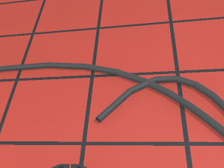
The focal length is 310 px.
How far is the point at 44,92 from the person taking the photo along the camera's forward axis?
18.3cm

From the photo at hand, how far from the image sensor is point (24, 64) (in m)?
0.205

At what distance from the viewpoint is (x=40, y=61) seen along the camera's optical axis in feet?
0.671

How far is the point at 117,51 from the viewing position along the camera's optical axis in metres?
0.204

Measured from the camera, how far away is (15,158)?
151mm

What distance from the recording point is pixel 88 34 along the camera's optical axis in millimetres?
220

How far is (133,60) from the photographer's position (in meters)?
0.196

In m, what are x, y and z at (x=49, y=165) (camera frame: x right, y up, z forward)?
(-0.031, -0.040, 0.147)

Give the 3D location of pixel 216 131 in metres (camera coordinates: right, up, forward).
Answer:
(0.049, -0.023, 0.154)

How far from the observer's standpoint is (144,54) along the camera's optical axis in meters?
0.199

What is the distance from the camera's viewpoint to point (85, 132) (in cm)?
16.0
